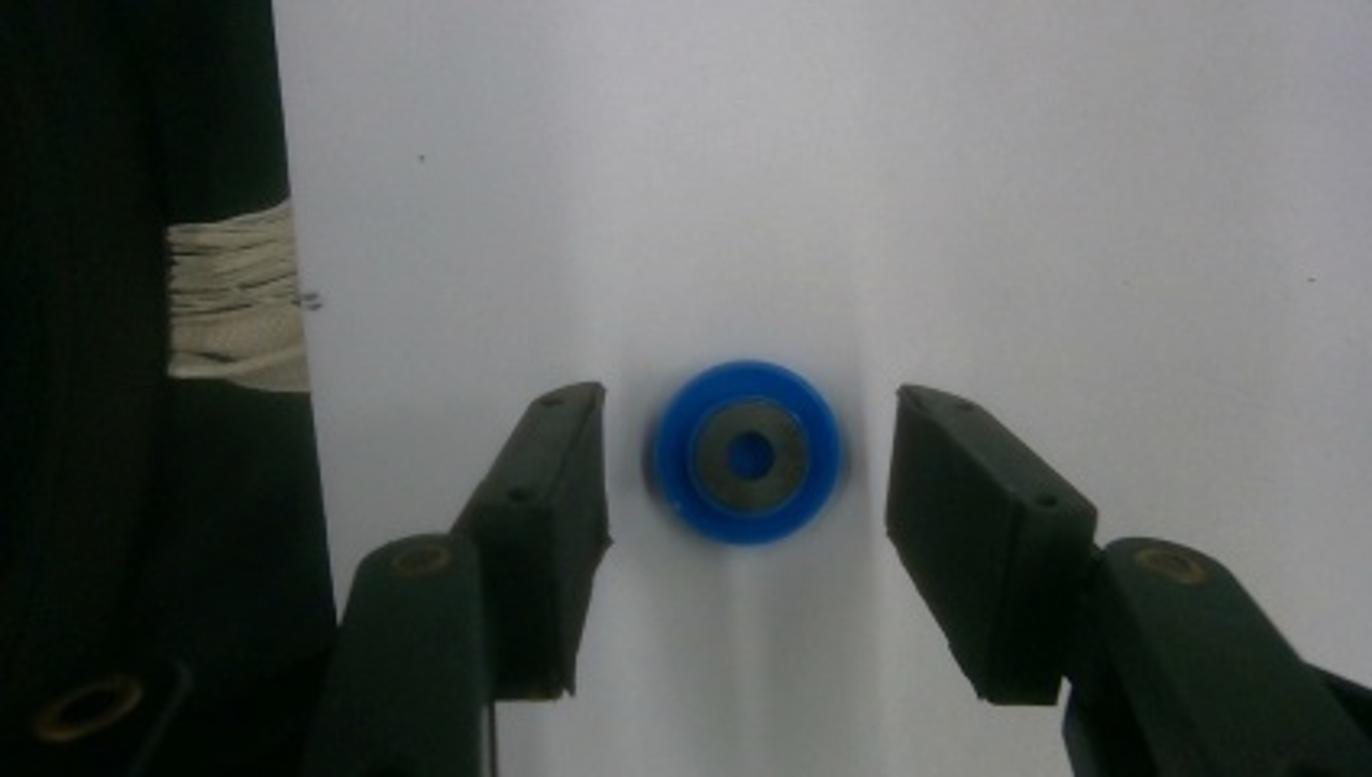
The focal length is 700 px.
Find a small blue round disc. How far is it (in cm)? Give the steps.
Location: (745, 445)
Opposite edges: (655, 451), (839, 451)
Size in the image = 839 - 655 = 184 px
Real size ≈ 3.0 cm
Depth = focal length · real size / size in the image = 700 · 3.0 / 184 = 11.4 cm
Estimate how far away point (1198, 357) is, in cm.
12.0
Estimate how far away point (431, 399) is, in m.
0.114
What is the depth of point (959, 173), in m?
0.115
